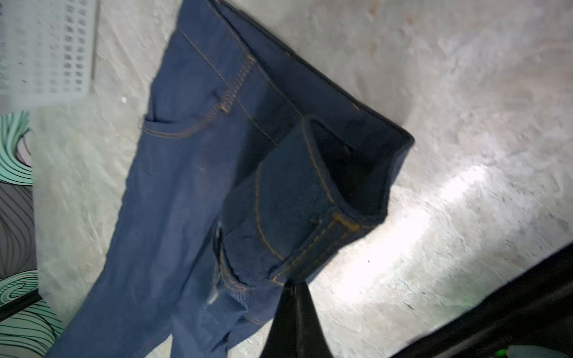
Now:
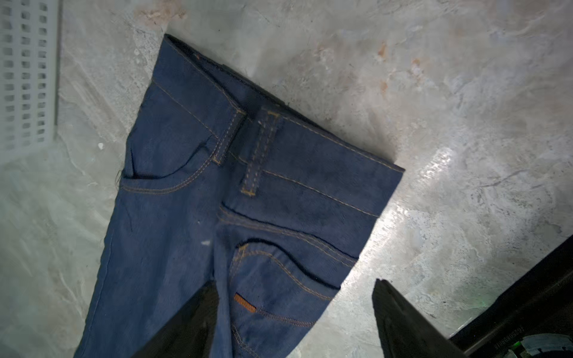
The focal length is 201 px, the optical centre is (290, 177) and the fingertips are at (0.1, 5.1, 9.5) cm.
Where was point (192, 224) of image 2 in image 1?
[197, 170]
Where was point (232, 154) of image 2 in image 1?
[240, 103]
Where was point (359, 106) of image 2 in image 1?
[347, 68]
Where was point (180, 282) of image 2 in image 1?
[183, 228]
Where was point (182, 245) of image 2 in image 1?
[187, 191]
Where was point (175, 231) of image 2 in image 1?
[183, 175]
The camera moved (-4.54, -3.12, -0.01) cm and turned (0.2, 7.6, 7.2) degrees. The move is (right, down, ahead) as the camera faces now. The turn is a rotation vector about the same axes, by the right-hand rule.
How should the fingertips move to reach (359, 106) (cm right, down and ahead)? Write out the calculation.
Match in image 1: (347, 68)
Lens distortion: small
Corrected for the turn = (347, 68) rotated by (-0.2, -7.6, -7.2) degrees = (306, 67)
Shift in x = 306 - 359 = -53 px
Pixels from centre = 306 - 290 = 16 px
Depth = (focal length · move right - pixels from centre · move ahead) / shift = (201 · (-4.54) - 16 · (-0.01)) / (-53) = (-912.54 - (-0.16)) / (-53) = -912.38 / (-53) = 17.2 cm
Right of the camera ≈ 5.8 cm
Down from the camera ≈ -5.7 cm
From the fingertips = (right, down, depth) - fingertips = (5.8, -5.7, 17.2) - (0.1, 5.1, 9.5) = (5.7, -10.8, 7.7) cm
Between the fingers? no
